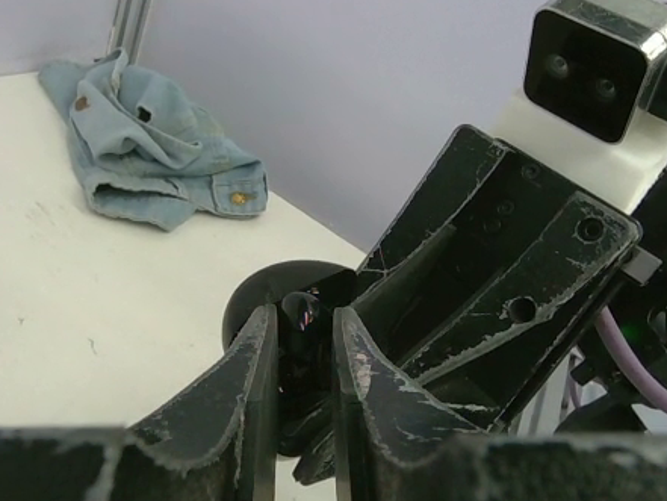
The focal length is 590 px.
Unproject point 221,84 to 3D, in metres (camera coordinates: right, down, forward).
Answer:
(-0.160, -0.237, 0.835)

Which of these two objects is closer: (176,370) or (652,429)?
(652,429)

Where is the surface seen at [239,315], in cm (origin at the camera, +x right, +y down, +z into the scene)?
(-2.5, 1.7, 15.6)

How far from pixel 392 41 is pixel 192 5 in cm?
29.7

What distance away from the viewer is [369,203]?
804 millimetres

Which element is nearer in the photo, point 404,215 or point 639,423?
point 404,215

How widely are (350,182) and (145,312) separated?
371 mm

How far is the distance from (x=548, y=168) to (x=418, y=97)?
1.794 ft

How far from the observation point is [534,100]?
20.9cm

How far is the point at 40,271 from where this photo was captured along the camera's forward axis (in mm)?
506

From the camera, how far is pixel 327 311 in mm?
157

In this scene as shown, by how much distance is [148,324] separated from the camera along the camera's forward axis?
1.676 feet

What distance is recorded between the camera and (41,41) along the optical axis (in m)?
0.76

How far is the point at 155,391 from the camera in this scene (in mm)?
461

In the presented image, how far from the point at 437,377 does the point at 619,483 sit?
143 millimetres

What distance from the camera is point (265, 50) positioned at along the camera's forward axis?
0.79 meters

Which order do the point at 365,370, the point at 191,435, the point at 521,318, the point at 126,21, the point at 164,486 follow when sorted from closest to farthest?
the point at 164,486
the point at 191,435
the point at 365,370
the point at 521,318
the point at 126,21

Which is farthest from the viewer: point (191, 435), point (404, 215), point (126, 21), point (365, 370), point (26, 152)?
point (126, 21)

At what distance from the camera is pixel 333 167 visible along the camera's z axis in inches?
31.71

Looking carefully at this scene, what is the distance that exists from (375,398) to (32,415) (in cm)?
39.1

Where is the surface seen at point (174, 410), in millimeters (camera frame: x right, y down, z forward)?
(-23, 23, 85)

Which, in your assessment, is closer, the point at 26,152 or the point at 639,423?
the point at 639,423

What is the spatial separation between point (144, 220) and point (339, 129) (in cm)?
30.1
